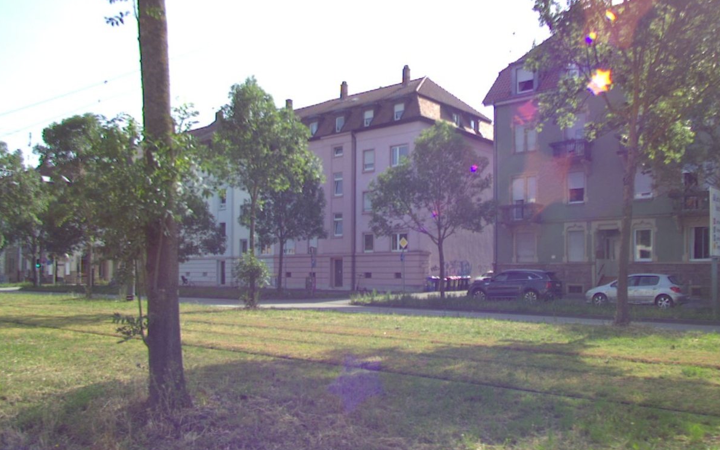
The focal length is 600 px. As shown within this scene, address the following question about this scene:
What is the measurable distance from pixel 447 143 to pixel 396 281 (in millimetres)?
16021

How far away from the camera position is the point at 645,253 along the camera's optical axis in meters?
33.3

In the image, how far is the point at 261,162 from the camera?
67.1 ft

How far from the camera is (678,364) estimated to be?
8.32 meters

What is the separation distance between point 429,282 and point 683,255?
54.8 feet

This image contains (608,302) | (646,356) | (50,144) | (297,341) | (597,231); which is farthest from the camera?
(597,231)

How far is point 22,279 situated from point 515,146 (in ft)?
223

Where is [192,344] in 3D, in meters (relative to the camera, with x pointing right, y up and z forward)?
(-3.05, -2.14, 11.03)

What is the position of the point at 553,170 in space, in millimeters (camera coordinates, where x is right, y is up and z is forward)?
(11724, 3172, 36166)

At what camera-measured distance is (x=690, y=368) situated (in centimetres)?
737

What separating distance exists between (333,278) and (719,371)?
134 feet

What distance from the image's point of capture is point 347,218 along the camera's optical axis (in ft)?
153

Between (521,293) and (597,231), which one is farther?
(597,231)

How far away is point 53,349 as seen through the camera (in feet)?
33.4

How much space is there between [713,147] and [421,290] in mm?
23662

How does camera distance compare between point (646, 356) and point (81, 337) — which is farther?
point (81, 337)

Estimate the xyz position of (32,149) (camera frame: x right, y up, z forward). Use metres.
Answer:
(-15.00, 3.35, 28.41)

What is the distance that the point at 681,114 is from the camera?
13129 millimetres

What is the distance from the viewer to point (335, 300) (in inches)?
1496

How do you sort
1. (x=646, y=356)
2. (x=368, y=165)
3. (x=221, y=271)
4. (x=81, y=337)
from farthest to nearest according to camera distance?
1. (x=221, y=271)
2. (x=368, y=165)
3. (x=81, y=337)
4. (x=646, y=356)

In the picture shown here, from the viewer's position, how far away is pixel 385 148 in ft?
148

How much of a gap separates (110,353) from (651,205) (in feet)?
99.5

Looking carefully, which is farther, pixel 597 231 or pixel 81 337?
pixel 597 231
